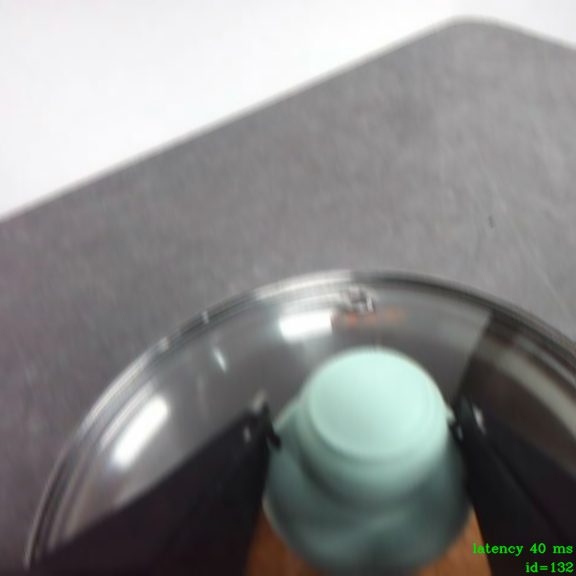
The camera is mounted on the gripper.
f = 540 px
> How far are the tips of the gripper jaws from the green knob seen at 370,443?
About 1.8 cm from the green knob seen at 370,443.
